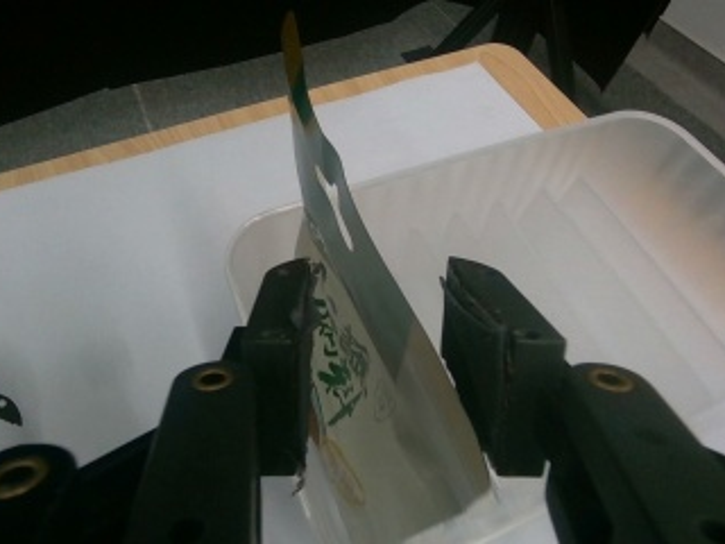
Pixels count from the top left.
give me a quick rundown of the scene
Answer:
Two dark gripper fingers are on either side of a thin, upright package with a hang hole and green print. Behind it is a translucent container on a white tabletop. Grey floor and dark shapes are visible in the background.
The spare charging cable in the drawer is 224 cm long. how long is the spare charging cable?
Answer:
224 cm
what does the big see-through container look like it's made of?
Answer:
translucent plastic
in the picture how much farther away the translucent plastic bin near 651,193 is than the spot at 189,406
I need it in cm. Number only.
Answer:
20.3
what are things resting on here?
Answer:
a white-topped table with a wood-look edge
